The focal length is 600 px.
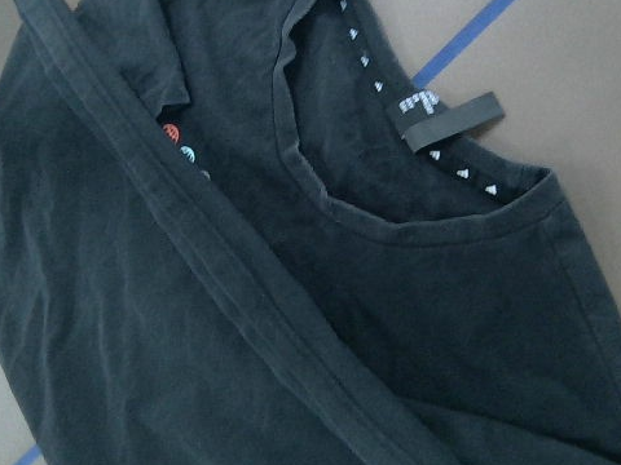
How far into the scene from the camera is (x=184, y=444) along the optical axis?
42.1cm

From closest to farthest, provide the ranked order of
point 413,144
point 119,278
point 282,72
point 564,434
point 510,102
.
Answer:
point 564,434, point 510,102, point 413,144, point 282,72, point 119,278

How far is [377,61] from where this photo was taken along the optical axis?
0.355 metres

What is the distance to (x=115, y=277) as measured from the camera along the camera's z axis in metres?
0.461

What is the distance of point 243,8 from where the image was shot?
1.350 feet

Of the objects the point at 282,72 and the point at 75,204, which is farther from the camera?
the point at 75,204

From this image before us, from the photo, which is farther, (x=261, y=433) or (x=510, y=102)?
(x=261, y=433)

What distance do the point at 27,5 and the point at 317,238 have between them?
34.3 centimetres

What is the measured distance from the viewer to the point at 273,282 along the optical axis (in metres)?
0.392

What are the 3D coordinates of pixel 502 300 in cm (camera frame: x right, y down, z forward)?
(10.5, 3.7, 32.3)

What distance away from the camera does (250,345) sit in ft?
1.307

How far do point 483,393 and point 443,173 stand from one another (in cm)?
12.4

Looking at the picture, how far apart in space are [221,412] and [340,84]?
0.231 meters

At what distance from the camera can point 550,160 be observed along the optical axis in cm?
31.5

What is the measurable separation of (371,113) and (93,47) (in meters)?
0.250

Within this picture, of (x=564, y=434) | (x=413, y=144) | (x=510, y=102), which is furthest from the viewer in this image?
(x=413, y=144)

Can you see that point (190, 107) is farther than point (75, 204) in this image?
No

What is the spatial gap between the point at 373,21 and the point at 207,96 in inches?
5.36

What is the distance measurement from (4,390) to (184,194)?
0.243 meters

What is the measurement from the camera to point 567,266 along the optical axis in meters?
0.308

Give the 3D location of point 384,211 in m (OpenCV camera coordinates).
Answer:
(0.045, -0.013, 0.359)

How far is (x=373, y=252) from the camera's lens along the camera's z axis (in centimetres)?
36.2

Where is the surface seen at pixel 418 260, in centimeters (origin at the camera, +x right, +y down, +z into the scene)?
(6.3, 1.6, 34.7)
